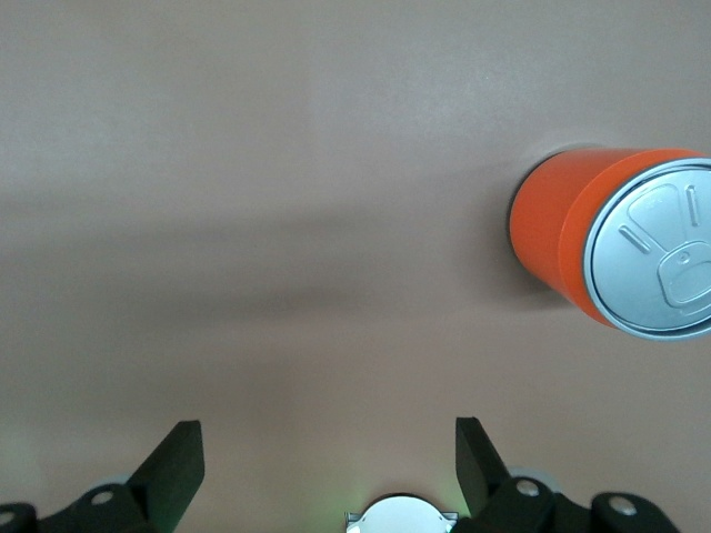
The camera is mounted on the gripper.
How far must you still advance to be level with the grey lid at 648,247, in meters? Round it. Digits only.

0.21

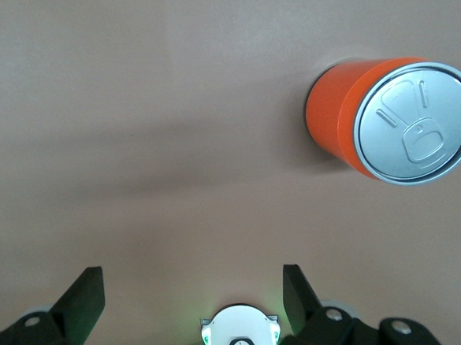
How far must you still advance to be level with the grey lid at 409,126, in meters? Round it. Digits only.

0.24

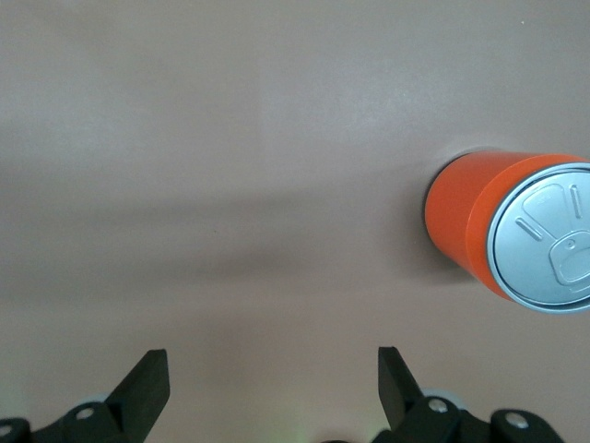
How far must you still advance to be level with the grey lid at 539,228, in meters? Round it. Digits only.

0.21

